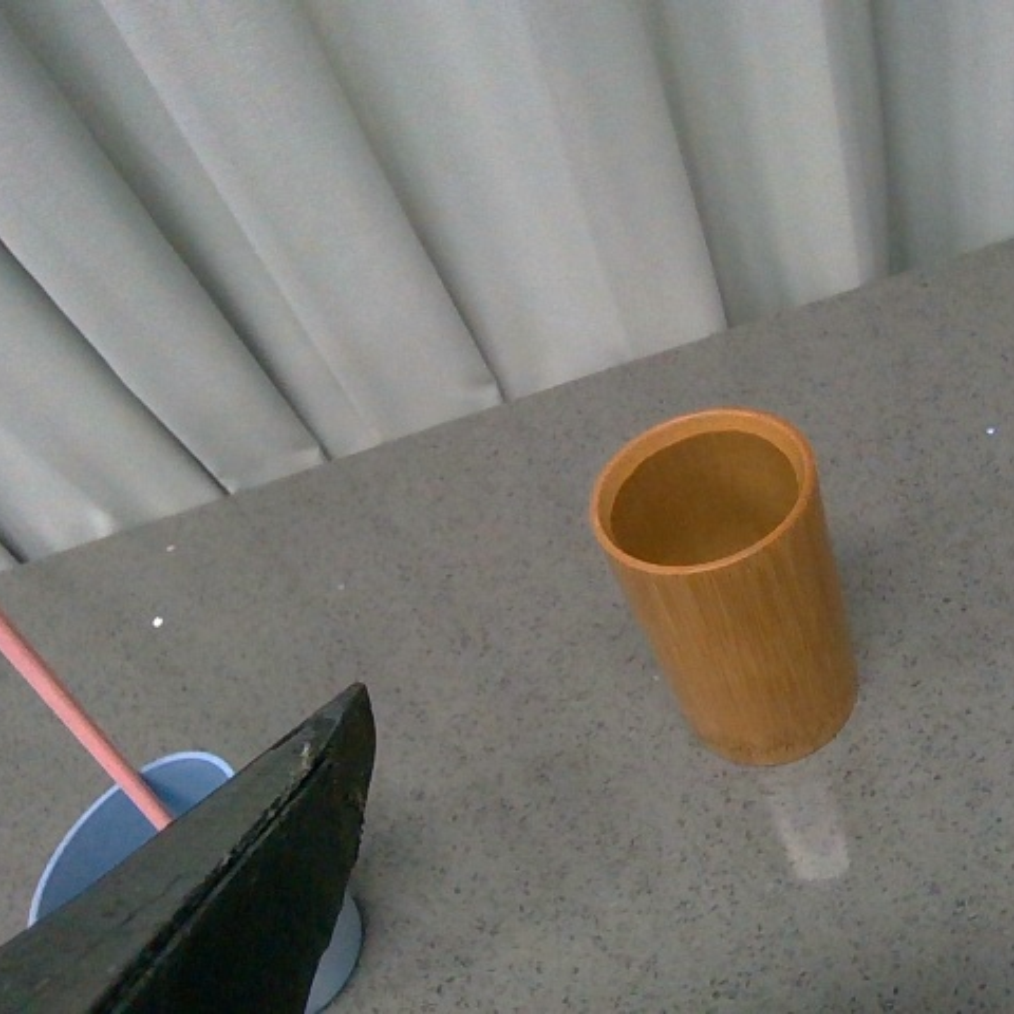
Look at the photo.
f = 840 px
Planning a pinch grasp on the holder: how wide is it in cm? Return JSON.
Answer:
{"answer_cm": 7.6}
What is the true 3D distance from the blue cup seen at x=98, y=850 to the chopstick seen at x=47, y=685 in cm? Return JSON.
Answer:
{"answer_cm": 6.4}
Give me a length estimate for the holder. I need it in cm. Return JSON.
Answer:
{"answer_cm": 15.0}
